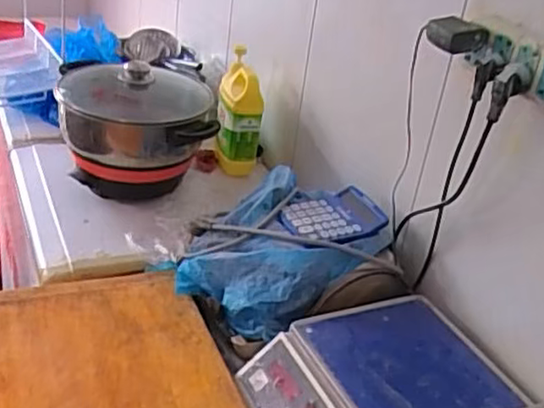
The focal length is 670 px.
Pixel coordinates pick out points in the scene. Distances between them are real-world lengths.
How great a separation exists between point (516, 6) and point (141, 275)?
0.681 meters

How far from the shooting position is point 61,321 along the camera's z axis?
98.5 centimetres

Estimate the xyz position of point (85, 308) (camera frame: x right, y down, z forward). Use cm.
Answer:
(-28.2, 15.8, 101.4)

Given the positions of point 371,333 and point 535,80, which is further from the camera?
point 371,333

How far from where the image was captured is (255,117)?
1402 mm

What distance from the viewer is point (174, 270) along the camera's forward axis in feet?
3.607

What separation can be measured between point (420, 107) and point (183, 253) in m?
0.461

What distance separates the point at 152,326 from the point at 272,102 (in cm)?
79.0

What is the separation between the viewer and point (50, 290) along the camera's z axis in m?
1.029

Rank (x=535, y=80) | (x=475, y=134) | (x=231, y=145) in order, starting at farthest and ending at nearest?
(x=231, y=145), (x=475, y=134), (x=535, y=80)

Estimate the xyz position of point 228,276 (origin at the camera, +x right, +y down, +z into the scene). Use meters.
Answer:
(-0.065, 0.110, 1.018)

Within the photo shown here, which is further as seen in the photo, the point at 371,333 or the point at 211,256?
the point at 211,256

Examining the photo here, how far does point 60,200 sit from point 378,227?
62.3 cm

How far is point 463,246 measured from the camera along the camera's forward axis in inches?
38.91

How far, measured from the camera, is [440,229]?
1.002m

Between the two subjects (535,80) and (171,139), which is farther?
(171,139)

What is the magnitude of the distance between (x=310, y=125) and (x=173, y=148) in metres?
0.306

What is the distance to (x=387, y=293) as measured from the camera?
1.045m

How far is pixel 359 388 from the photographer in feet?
2.743

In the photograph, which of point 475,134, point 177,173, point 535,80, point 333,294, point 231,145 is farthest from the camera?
point 231,145

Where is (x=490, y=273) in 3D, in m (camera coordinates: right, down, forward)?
(0.316, 0.101, 0.982)

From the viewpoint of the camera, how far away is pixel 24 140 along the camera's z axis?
147.6 centimetres

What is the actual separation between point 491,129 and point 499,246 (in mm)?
187
